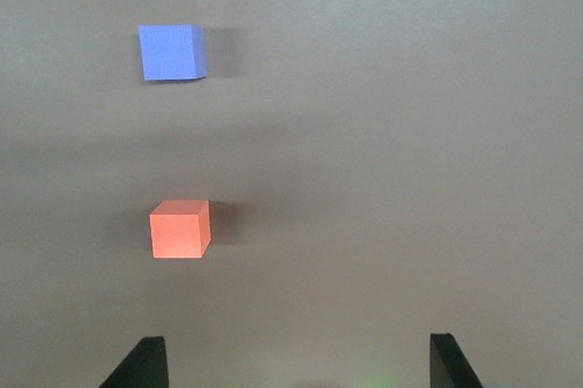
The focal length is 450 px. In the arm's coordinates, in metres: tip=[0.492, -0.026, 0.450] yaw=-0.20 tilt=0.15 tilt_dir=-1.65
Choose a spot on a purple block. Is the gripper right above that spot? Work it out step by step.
Purple block: pixel (171, 52)
Where the gripper would land: (310, 134)
Gap right in the picture ≈ -0.155 m
Gap up in the picture ≈ 0.108 m
Picture right, in the arm's axes = (cos(yaw), sin(yaw)) = (cos(-0.20), sin(-0.20)) = (0.980, -0.199)
Picture up, in the arm's axes = (-sin(yaw), cos(yaw)) = (0.199, 0.980)
Move = gap right × picture right + gap up × picture up = -0.155 × (0.980, -0.199) + 0.108 × (0.199, 0.980) = (-0.130, 0.137) m
New position = tip + move = (0.492, -0.026) + (-0.130, 0.137) = (0.362, 0.111) m
Distance to move = √((-0.130)² + 0.137²) = 0.189 m
Lined up (within 0.02 m)? 0.189 ≥ 0.02, so no
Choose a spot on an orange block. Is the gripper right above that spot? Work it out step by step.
Orange block: pixel (180, 229)
Where the gripper would land: (310, 134)
Gap right in the picture ≈ -0.166 m
Gap up in the picture ≈ -0.107 m
Picture right, in the arm's axes = (cos(yaw), sin(yaw)) = (cos(-0.20), sin(-0.20)) = (0.980, -0.199)
Picture up, in the arm's axes = (-sin(yaw), cos(yaw)) = (0.199, 0.980)
Move = gap right × picture right + gap up × picture up = -0.166 × (0.980, -0.199) + (-0.107) × (0.199, 0.980) = (-0.184, -0.072) m
New position = tip + move = (0.492, -0.026) + (-0.184, -0.072) = (0.308, -0.098) m
Distance to move = √((-0.184)² + (-0.072)²) = 0.198 m
Lined up (within 0.02 m)? 0.198 ≥ 0.02, so no
